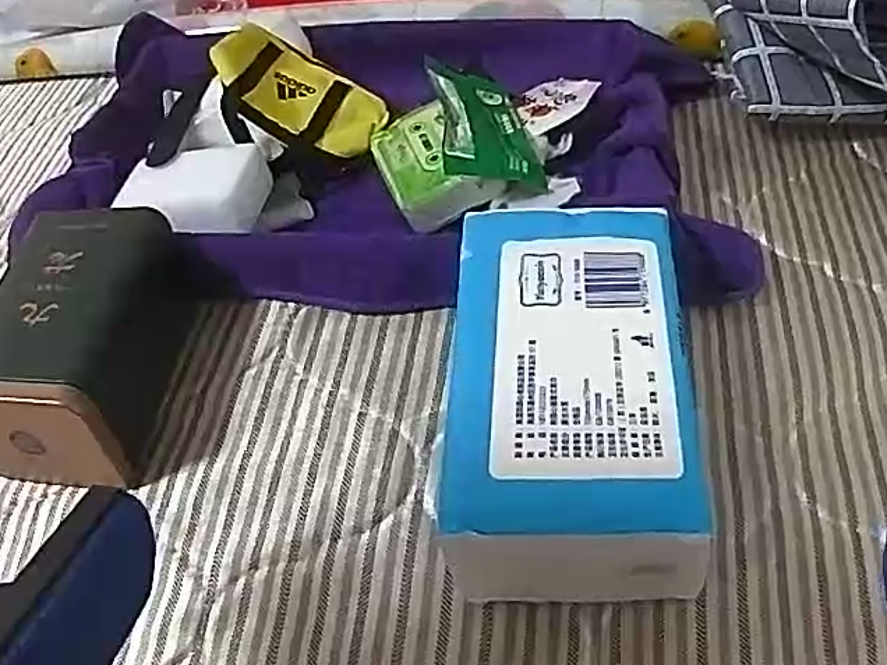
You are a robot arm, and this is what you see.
I'm wondering whether the blue tissue pack is less wide than 0.04 m.
Answer:
no
How far does the blue tissue pack lie from the point of view of this shot? Answer in a sentence.
Answer:
That's 0.271 m.
